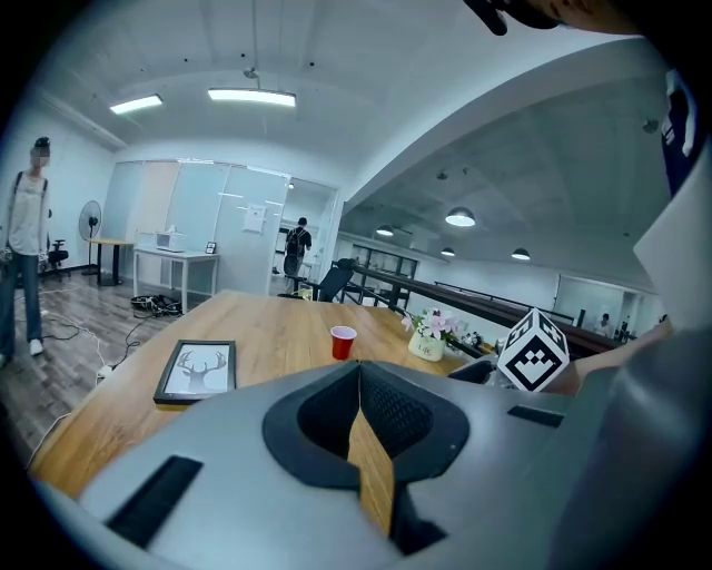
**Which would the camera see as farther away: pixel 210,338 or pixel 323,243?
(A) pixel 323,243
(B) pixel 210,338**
(A)

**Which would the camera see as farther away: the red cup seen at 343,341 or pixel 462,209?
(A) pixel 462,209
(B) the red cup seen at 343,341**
(A)

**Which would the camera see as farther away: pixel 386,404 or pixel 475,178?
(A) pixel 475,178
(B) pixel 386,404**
(A)

